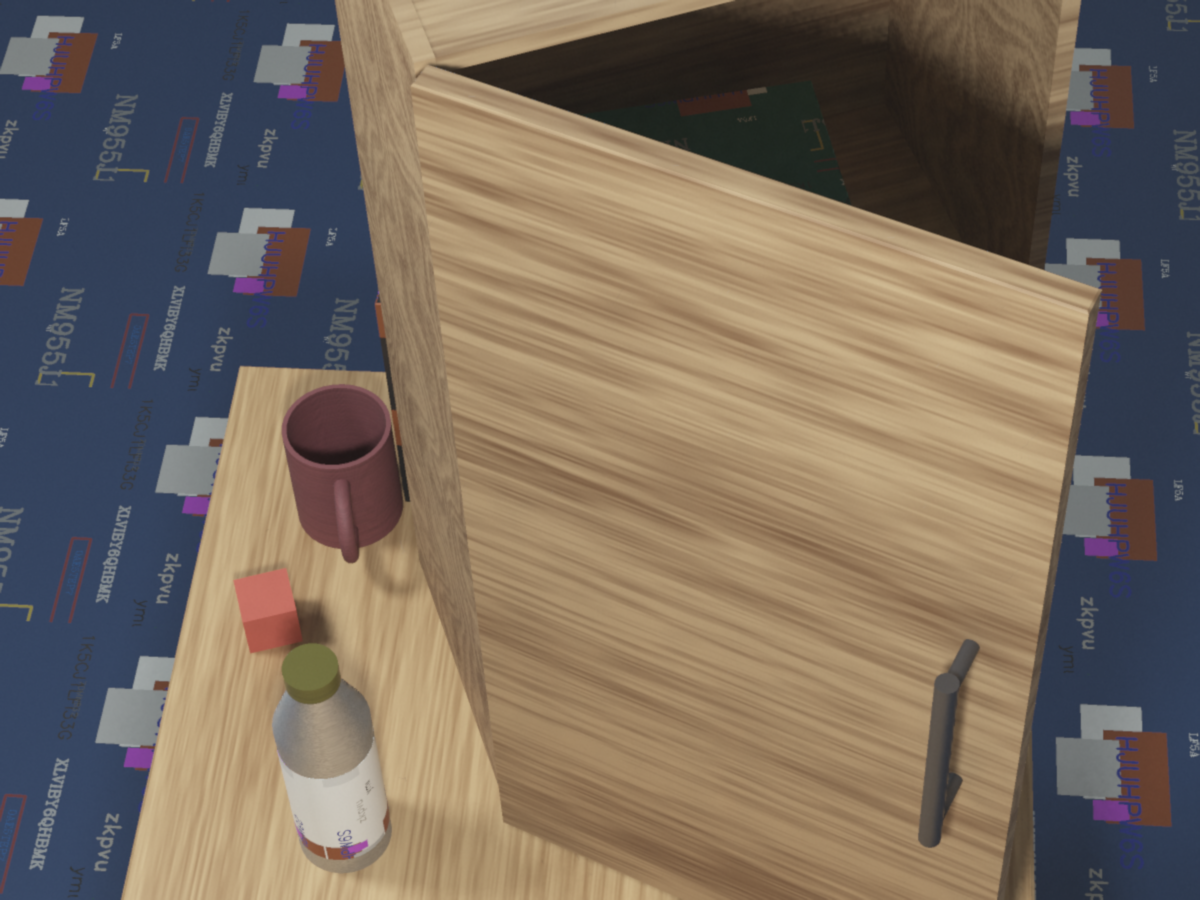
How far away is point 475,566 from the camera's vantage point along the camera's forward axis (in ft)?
4.419

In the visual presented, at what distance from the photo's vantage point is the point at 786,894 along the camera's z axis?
1.444 meters

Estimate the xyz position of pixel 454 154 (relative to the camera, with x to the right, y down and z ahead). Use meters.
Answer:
(-0.060, -0.122, 1.112)

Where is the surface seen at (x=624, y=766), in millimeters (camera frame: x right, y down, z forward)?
(13, 168, 1425)

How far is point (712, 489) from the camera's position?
1.200 meters

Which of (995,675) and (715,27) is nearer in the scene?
(995,675)

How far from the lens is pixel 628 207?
1.083 m

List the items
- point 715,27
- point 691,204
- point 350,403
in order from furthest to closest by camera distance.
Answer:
point 350,403
point 715,27
point 691,204

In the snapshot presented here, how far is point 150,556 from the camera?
2.556 m

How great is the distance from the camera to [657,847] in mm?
1475

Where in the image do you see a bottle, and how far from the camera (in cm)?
(330, 763), 143.9 cm

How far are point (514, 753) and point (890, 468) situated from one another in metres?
0.417

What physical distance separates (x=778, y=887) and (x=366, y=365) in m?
1.335

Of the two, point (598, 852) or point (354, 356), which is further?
point (354, 356)

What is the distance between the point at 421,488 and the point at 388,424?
108 mm

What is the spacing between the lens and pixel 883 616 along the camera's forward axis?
3.967 ft

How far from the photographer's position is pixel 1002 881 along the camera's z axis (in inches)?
52.74

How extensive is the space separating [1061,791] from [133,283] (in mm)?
1089

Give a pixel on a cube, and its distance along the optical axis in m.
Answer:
(268, 610), 1.605 m
